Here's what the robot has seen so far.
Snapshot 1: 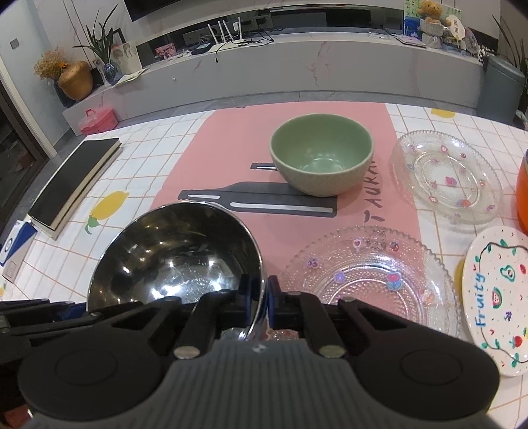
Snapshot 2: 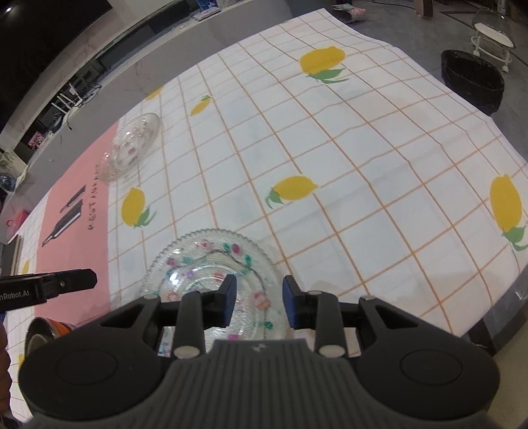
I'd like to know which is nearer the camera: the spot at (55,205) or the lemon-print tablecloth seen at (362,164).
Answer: the lemon-print tablecloth seen at (362,164)
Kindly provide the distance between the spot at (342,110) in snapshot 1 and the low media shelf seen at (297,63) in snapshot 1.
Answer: 98.9 centimetres
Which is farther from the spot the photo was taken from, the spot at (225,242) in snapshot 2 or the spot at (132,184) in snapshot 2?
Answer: the spot at (132,184) in snapshot 2
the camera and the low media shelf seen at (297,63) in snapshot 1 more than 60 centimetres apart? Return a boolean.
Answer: true
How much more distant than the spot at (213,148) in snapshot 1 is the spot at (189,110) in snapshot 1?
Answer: 100.3 centimetres
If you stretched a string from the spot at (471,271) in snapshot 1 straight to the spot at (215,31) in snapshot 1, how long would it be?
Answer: 159.4 centimetres
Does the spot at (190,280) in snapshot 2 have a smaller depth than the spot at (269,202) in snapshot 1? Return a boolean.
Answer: true
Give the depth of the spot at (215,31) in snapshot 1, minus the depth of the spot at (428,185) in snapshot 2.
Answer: 93.1 centimetres
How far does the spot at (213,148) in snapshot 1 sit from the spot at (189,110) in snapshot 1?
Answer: 121.2 centimetres
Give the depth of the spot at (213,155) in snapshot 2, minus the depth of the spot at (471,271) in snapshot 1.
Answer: 14.5 centimetres
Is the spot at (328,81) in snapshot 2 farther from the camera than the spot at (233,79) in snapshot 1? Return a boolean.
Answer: false
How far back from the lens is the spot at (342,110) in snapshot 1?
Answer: 33.0 centimetres
